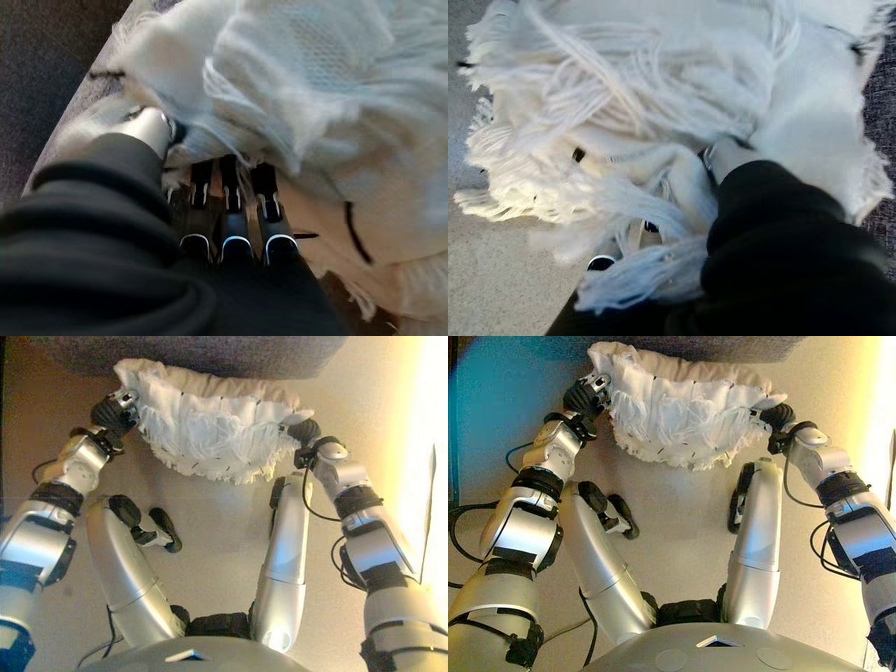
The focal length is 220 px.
(1) Could you check if the spot at pixel <303, 83> is closer to the camera than 200 mm?
Solution: yep
(2) Could you check if the spot at pixel <263, 65> is closer to the camera than 150 mm?
Solution: yep
(3) Could you check if the spot at pixel <271, 35> is closer to the camera than 120 mm?
Solution: yep
(4) Could you check if the spot at pixel <159, 83> is closer to the camera than 55 mm?
Solution: nope
(5) Could you check if the spot at pixel <19, 47> is closer to the camera than 1000 mm?
Solution: yep
(6) Could you check if the spot at pixel <204, 21> is closer to the camera than 40 mm?
Solution: nope
(7) In three-dimensional space, how far apart are the spot at pixel <271, 35> and the spot at pixel <263, 65>? Answer in a sentence.
Solution: The spot at pixel <271, 35> and the spot at pixel <263, 65> are 12 mm apart.
